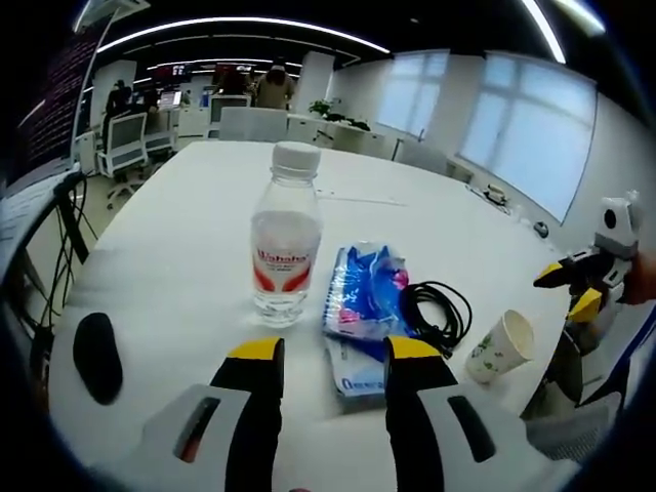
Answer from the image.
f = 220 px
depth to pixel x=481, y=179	211.3 cm
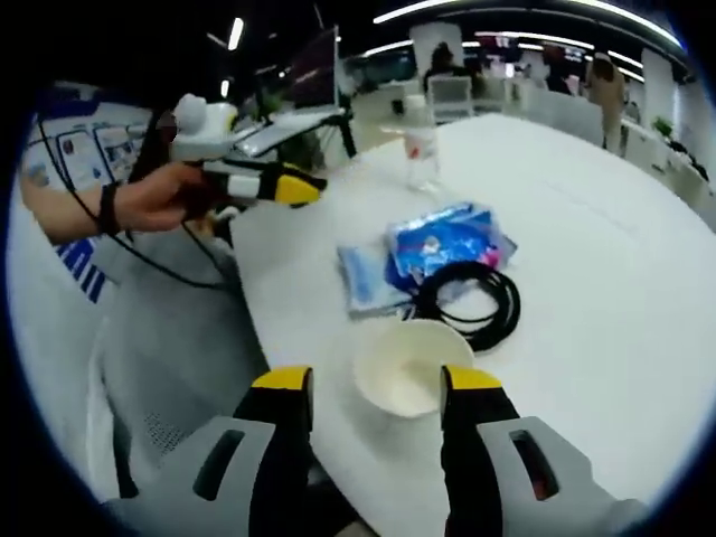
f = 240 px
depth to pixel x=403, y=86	347.6 cm
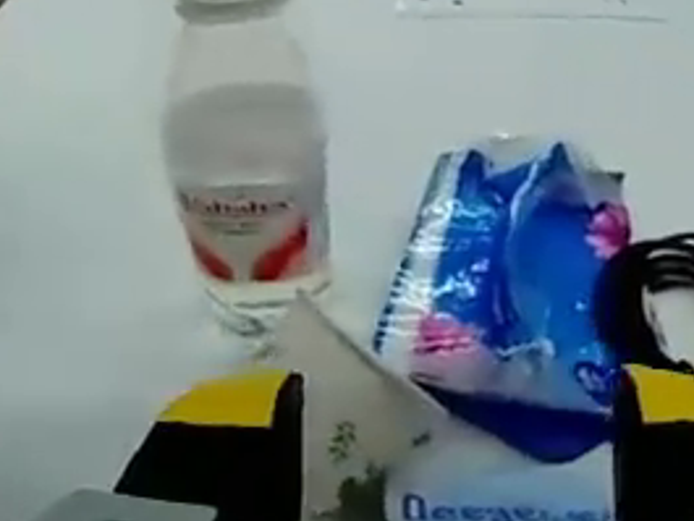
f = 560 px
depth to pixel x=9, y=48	43.1 cm
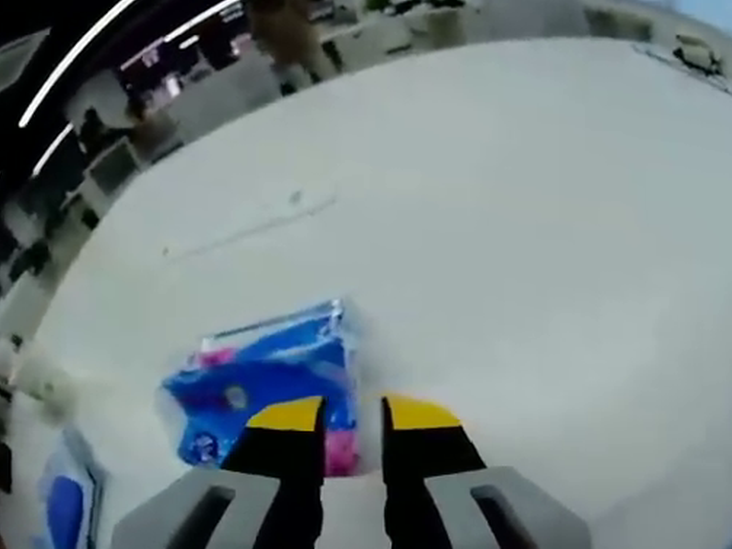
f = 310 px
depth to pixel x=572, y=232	19.1 cm
